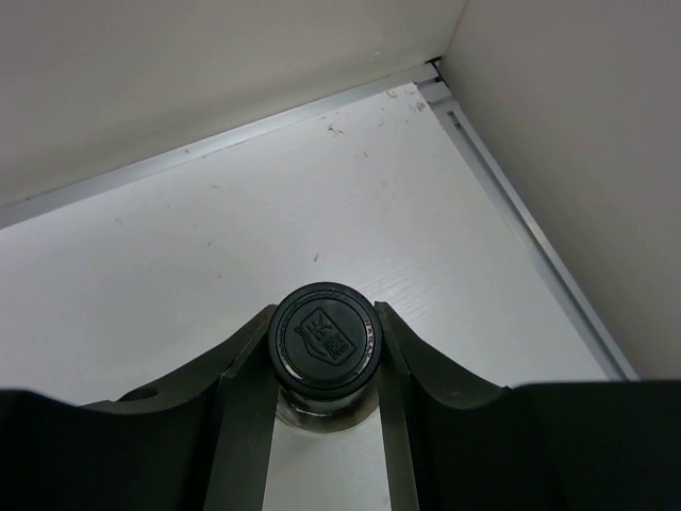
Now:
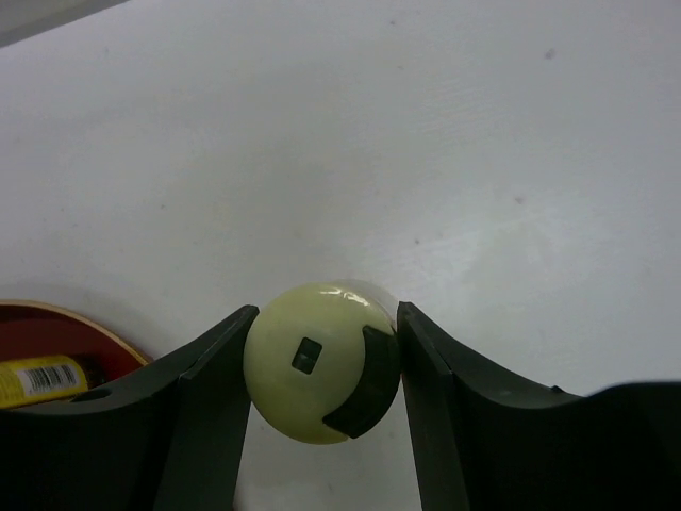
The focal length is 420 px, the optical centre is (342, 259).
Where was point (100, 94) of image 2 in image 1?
out of view
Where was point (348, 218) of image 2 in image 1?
hidden
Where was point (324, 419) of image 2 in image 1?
moved
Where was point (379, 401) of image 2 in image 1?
moved
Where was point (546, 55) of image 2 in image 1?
[312, 257]
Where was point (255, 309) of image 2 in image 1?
on the gripper
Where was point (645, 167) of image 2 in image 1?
hidden
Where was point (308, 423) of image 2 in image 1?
moved
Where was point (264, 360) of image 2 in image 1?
moved
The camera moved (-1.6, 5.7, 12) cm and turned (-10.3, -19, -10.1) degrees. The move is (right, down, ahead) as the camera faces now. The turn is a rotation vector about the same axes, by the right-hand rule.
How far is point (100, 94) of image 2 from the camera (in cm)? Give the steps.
Match in image 1: out of view, so can't triangulate
Estimated depth ≈ 29.0 cm
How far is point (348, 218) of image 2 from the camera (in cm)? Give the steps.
Match in image 1: hidden, so can't triangulate
Estimated depth ≈ 24.7 cm
